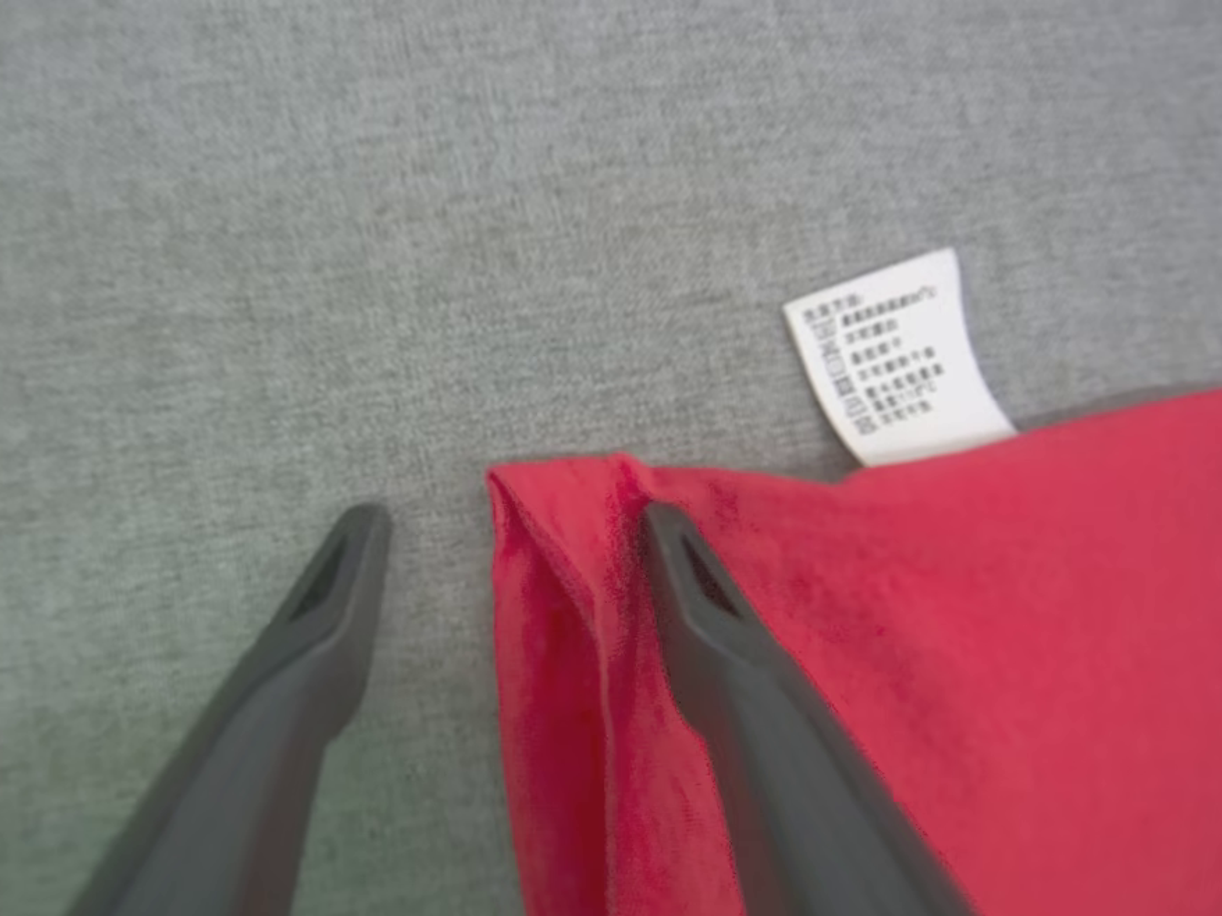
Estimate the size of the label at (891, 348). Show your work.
Actual span ≈ 2.8 cm
Edge pixels: (867, 275), (928, 456)
Span in the image = sqrt((928 - 867)^2 + (456 - 275)^2) = 191 px
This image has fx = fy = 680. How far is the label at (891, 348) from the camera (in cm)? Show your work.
Distance from the camera = focal length * actual span / span in the image = 680 * 2.8 / 191 = 10.0 cm
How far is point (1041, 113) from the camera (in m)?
0.105
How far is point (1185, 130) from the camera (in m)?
0.107
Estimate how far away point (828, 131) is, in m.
0.103
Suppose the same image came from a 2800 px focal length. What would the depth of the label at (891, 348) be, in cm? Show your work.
Distance from the camera = focal length * actual span / span in the image = 2800 * 2.8 / 191 = 41.0 cm
